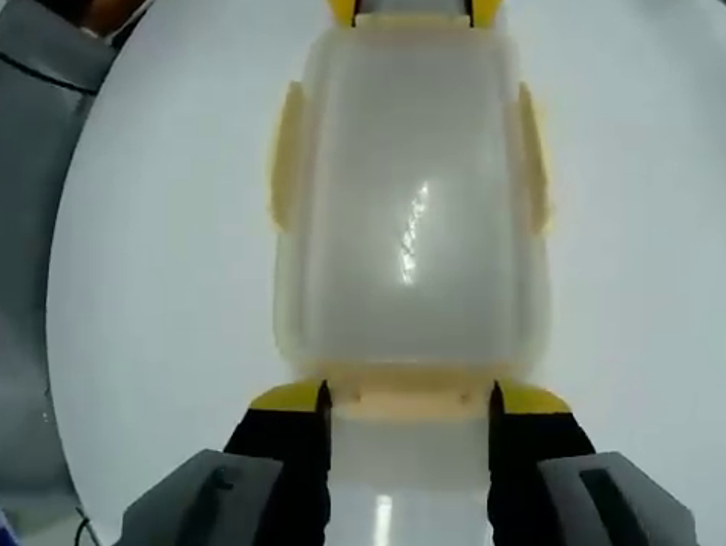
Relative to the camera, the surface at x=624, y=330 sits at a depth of 11.5 cm.
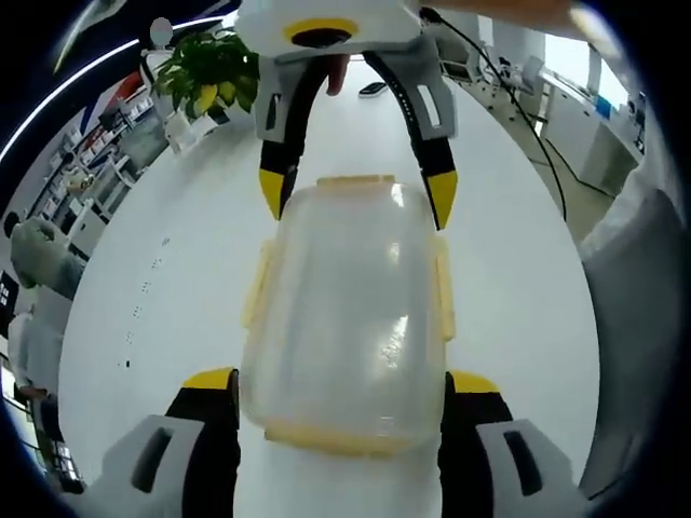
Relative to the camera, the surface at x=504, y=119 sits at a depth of 154.8 cm.
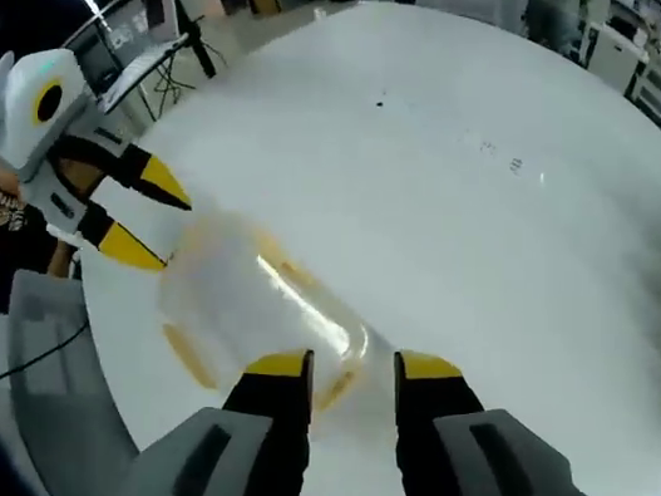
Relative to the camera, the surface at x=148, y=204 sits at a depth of 37.5 cm.
